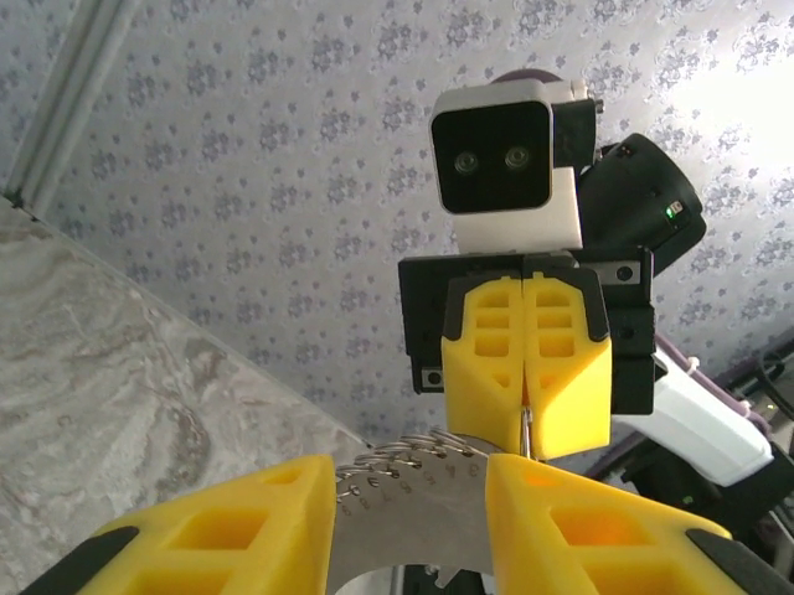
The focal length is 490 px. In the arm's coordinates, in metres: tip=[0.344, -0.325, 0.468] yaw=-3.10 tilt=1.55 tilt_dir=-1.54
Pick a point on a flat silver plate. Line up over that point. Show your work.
Flat silver plate: at (434, 522)
Going straight down, the gripper lands: below the image
Offset right in the image ≈ 0.023 m
Offset up in the image ≈ 0.014 m
Image right, in the arm's axes = (cos(yaw), sin(yaw)) = (cos(-3.10), sin(-3.10)) = (-0.999, -0.042)
Image up, in the arm's axes = (-sin(yaw), cos(yaw)) = (0.042, -0.999)
Move = offset right * image right + offset up * image up = 0.023 * (-0.999, -0.042) + 0.014 * (0.042, -0.999) = (-0.022, -0.015) m
Goal = tip + move = (0.344, -0.325) + (-0.022, -0.015) = (0.322, -0.340) m
Length of the move = sqrt((-0.022)^2 + (-0.015)^2) = 0.027 m
Lined up before moving (within 0.02 m)? 0.027 >= 0.02, so no
